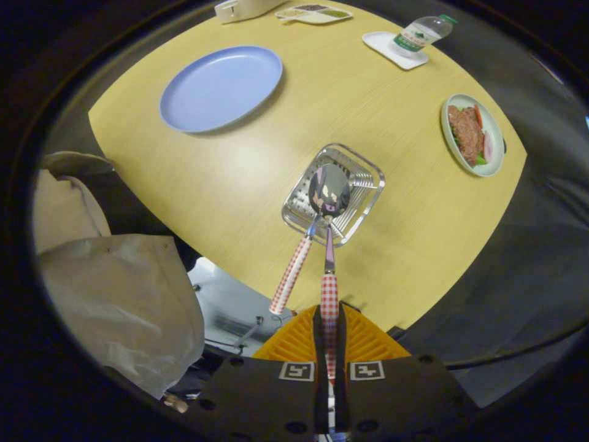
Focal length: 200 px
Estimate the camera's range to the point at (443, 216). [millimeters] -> About 306 millimeters
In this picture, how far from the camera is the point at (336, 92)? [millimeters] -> About 256 millimeters
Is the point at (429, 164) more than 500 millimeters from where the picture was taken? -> No
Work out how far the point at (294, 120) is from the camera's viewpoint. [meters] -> About 0.271 meters
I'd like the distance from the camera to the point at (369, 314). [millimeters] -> About 357 millimeters
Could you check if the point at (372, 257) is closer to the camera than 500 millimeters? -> Yes
